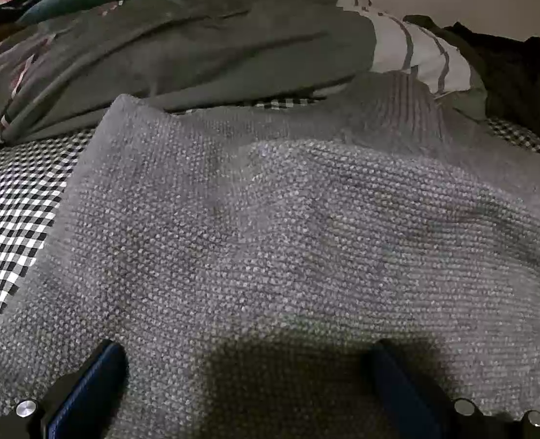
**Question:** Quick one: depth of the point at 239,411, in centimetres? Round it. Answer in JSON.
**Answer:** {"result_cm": 8}

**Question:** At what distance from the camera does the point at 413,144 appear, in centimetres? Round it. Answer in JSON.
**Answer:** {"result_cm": 21}

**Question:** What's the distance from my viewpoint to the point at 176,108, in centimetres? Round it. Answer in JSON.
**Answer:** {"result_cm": 32}

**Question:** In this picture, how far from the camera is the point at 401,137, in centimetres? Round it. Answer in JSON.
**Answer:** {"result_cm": 22}

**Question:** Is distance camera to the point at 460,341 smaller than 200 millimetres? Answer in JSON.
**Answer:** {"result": true}

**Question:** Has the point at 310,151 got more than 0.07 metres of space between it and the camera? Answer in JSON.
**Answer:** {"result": true}

